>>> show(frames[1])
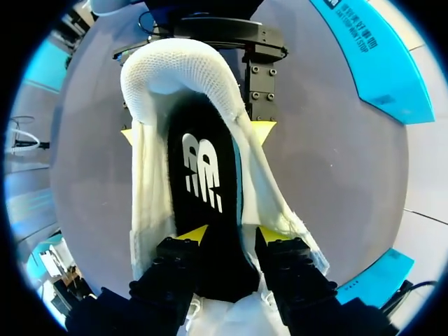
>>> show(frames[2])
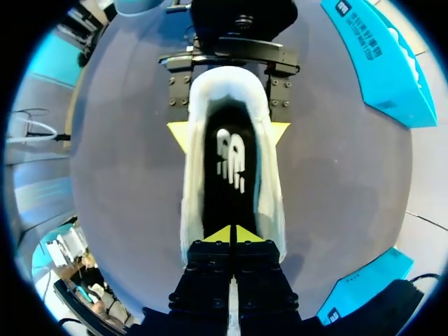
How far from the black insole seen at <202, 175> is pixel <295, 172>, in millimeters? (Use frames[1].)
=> 109 mm
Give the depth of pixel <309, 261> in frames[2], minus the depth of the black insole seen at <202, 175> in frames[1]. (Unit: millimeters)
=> 99 mm
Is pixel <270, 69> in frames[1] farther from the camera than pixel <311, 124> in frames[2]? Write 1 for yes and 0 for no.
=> 0
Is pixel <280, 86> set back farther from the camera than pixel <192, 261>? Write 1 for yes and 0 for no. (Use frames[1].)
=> 1
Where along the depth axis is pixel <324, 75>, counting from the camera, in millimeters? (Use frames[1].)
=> 156 mm
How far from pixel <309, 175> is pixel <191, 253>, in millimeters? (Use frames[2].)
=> 181 mm
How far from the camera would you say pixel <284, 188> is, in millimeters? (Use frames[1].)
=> 162 mm
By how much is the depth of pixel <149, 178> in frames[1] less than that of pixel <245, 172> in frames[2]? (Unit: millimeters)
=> 61 mm
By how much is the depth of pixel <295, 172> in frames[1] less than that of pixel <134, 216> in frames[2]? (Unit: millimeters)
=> 30 mm
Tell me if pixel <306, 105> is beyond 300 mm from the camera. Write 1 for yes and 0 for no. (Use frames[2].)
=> 0
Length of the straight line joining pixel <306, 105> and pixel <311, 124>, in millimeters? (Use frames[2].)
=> 29 mm
